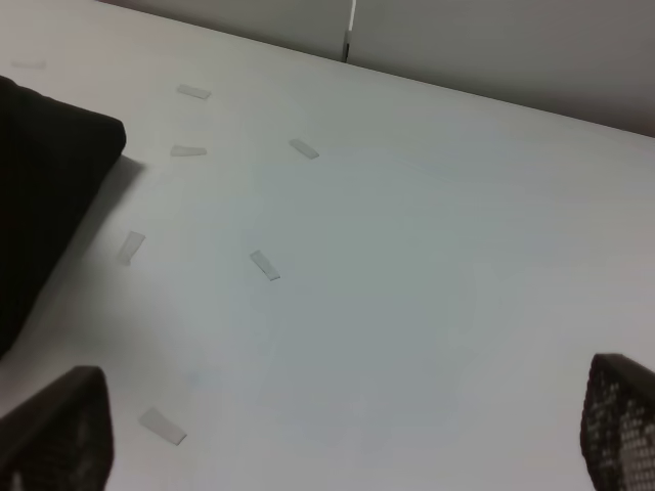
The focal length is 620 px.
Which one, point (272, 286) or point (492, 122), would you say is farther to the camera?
point (492, 122)

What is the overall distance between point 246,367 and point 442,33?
0.427 metres

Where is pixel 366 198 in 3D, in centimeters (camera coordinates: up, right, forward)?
(4.1, 3.2, 53.5)

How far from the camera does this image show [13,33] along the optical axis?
63.0 centimetres

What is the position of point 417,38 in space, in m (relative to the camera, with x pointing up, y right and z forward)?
(0.220, 0.092, 0.663)

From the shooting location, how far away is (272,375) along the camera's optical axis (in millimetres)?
401

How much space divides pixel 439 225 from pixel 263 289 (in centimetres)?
16.8

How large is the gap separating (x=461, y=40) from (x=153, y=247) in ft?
1.293

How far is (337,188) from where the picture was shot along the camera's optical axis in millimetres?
538

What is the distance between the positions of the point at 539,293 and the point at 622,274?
0.082 m

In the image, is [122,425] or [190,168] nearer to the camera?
[122,425]

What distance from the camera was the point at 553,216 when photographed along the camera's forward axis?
0.556 m

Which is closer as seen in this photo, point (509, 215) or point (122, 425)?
point (122, 425)

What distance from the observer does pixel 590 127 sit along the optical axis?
2.153ft

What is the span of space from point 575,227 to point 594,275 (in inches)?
2.14

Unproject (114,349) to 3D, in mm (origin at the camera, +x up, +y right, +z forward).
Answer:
(-65, -135, 393)

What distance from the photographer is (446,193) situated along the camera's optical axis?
1.826 ft

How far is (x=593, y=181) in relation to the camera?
59.8 cm

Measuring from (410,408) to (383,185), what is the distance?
21.5 centimetres

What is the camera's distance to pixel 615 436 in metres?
0.118

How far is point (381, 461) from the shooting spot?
37.8cm
